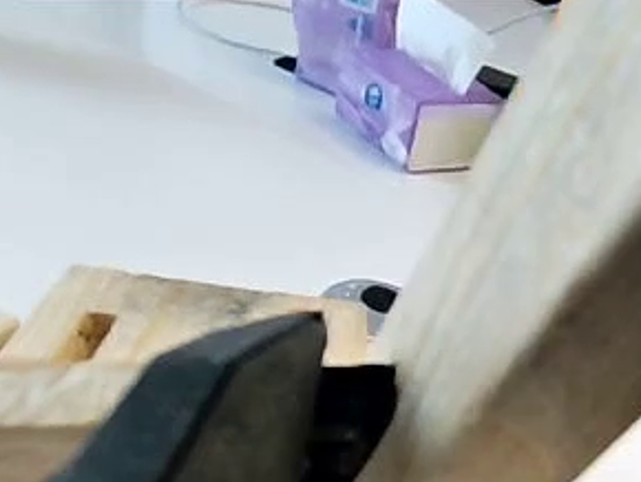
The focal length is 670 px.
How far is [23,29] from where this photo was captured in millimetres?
547

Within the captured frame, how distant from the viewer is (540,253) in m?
0.071

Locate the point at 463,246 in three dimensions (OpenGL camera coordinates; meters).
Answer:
(0.021, -0.001, -0.096)

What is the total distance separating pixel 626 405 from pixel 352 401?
0.126ft

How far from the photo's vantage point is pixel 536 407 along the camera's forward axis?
70mm

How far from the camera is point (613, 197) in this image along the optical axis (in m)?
0.062

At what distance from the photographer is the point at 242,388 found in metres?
0.072

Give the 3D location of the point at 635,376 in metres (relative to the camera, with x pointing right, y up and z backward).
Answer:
(0.033, -0.014, -0.066)

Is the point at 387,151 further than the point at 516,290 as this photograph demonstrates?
Yes

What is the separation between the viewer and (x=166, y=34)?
58.1 centimetres

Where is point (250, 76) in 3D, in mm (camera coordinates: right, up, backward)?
(-48, 120, -534)

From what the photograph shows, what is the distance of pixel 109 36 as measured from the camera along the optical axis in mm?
559

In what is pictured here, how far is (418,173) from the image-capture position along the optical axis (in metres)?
0.437

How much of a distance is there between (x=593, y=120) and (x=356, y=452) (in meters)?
0.054

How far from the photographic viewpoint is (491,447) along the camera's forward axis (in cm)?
7.4

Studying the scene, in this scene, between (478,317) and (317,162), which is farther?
(317,162)

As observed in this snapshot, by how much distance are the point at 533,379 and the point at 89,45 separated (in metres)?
0.528

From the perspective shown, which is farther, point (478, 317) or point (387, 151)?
point (387, 151)

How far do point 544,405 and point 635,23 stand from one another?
0.045 m

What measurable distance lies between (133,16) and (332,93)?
18.5cm
